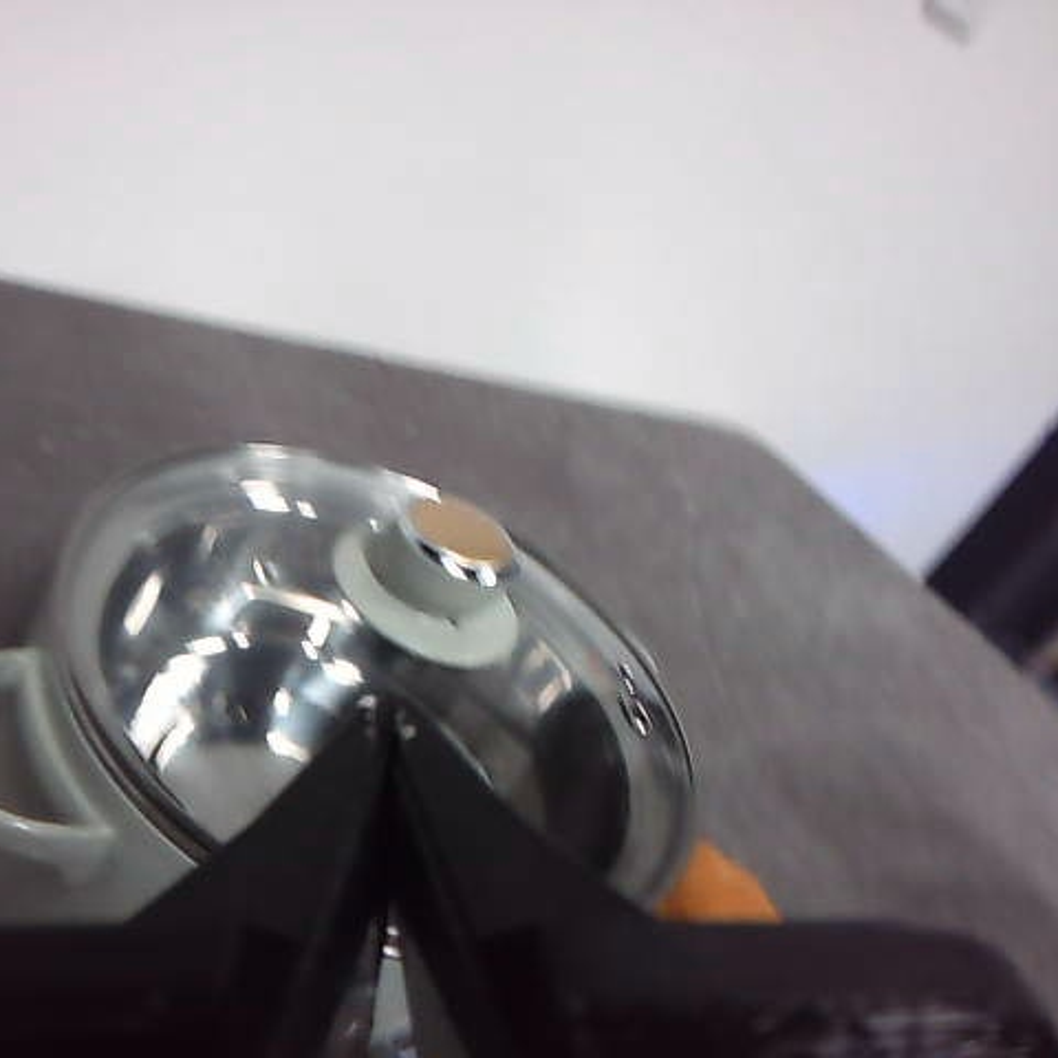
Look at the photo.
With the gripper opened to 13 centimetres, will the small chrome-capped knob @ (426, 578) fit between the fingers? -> Yes
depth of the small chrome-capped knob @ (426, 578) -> 0.315 metres
